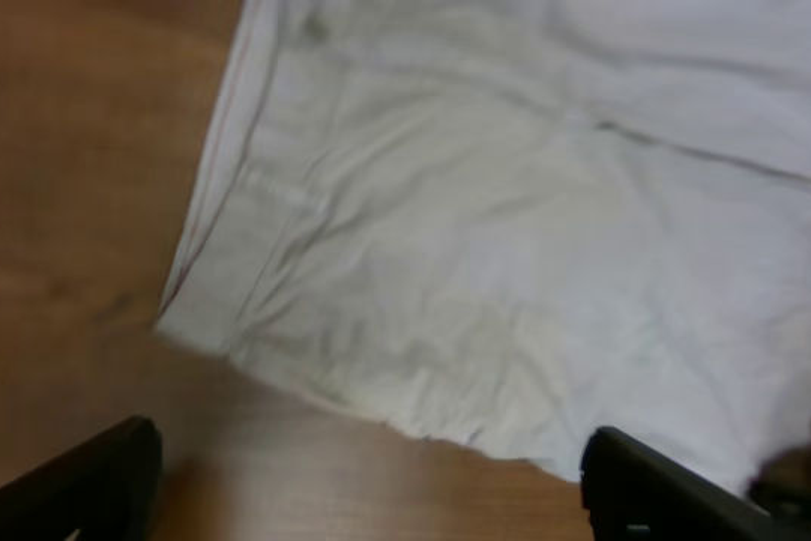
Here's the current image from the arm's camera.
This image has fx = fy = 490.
For alignment with the fabric at (515, 253), what lateral step should the arm take? Reply in plain English.
=> Centering the tool tip on the fabric at (515, 253) calls for a sideways translation of 9.6 cm right.
What advance is still needed to bring the fingertips level with the fabric at (515, 253)? Reply in plain English.
=> Depth-wise, along the approach, the fabric at (515, 253) lies in front of the fingers by 23.5 cm.
